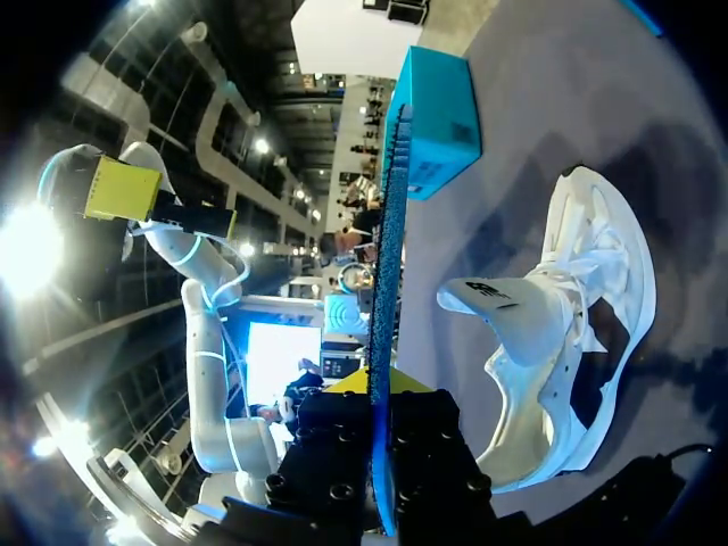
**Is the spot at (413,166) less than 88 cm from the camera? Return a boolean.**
True

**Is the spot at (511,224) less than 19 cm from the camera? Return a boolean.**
False

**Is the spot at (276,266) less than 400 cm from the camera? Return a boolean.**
False

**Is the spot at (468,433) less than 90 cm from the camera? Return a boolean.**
True

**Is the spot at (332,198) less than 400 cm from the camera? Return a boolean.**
False

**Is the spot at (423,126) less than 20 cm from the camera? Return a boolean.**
False

